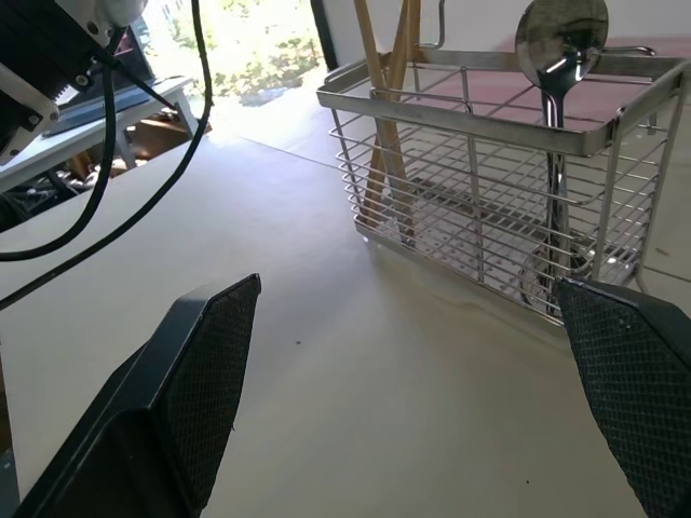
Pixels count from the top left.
Depth reading at the spot at (x=275, y=127), in mm? Return JSON.

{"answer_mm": 722}

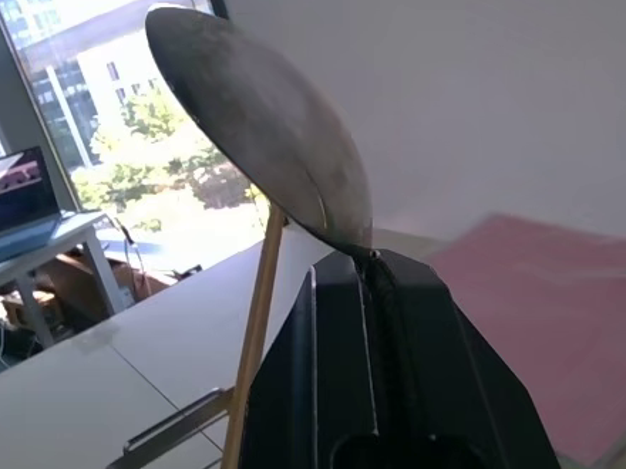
Depth reading at the spot at (x=625, y=408), in mm? Return JSON.

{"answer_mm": 390}

